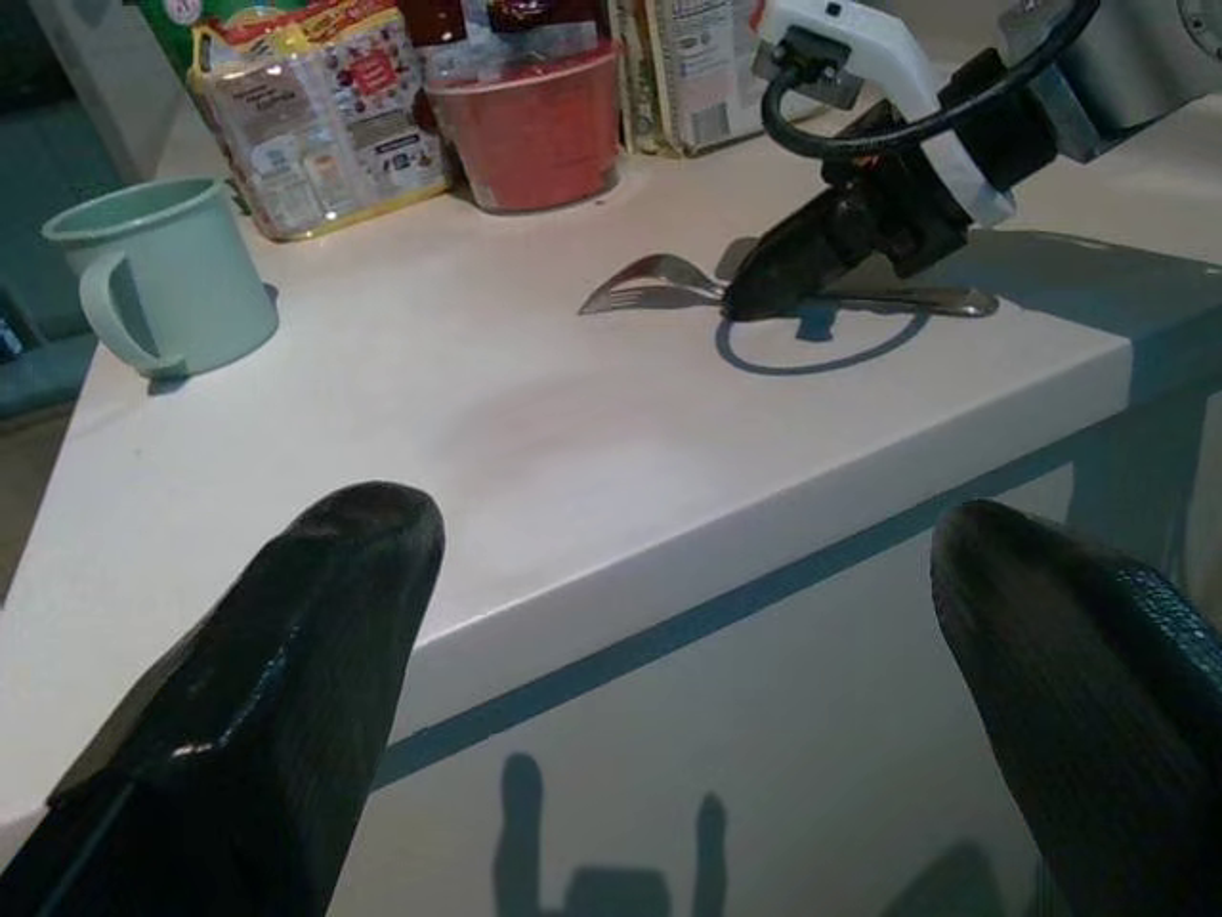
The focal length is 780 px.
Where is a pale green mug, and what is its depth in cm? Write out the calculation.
Location: (176, 300)
Edge pixels: (85, 312), (246, 245)
Apparent span = sqrt((246 - 85)^2 + (312 - 245)^2) = 174 px
Actual span ≈ 8.5 cm
Distance from the camera = focal length * actual span / apparent span = 780 * 8.5 / 174 = 38.1 cm
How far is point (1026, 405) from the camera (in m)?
0.271
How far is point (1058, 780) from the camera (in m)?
0.073
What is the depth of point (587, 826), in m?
0.333
